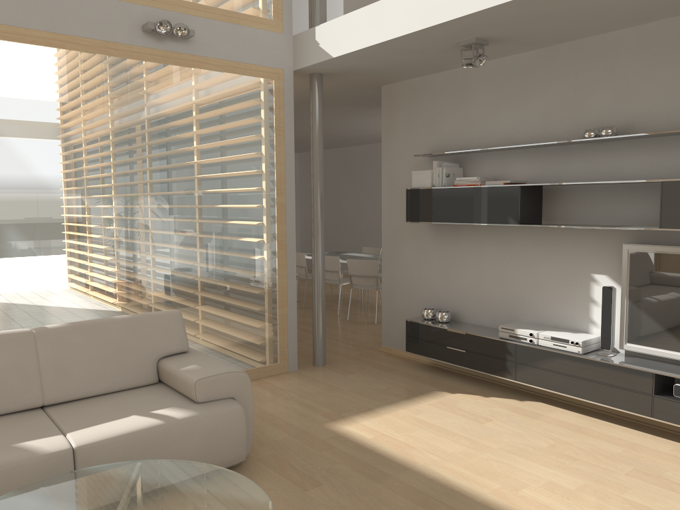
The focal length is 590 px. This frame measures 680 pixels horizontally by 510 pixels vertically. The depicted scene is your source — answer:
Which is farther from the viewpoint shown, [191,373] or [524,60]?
[524,60]

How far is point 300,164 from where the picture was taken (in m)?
13.7

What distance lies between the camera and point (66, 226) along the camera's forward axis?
162 inches

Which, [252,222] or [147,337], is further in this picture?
[252,222]

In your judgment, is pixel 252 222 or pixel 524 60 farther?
pixel 252 222

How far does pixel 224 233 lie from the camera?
4.88 m

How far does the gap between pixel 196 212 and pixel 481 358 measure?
2.58 metres

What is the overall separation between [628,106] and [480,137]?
1.25 m

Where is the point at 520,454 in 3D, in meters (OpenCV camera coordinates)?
(1.10, 1.21, 3.58)

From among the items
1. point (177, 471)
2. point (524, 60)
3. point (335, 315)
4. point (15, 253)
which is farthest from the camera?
point (335, 315)

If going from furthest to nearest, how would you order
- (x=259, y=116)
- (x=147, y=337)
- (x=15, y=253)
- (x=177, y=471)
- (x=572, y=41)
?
1. (x=259, y=116)
2. (x=572, y=41)
3. (x=15, y=253)
4. (x=147, y=337)
5. (x=177, y=471)

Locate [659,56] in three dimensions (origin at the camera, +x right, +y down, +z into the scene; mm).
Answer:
(2089, -1299, 3847)

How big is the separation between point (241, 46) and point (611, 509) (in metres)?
4.17

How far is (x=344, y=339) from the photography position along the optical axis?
666 cm

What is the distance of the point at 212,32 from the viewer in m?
4.71

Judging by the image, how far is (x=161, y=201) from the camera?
4.54 m

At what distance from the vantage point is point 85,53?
4129mm

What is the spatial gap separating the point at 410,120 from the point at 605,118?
6.37ft

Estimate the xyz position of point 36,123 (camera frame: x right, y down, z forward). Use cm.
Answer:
(-205, -88, 396)

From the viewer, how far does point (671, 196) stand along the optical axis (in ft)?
11.7

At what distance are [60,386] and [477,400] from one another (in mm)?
2955

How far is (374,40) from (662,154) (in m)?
2.14

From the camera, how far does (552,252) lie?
14.9 feet
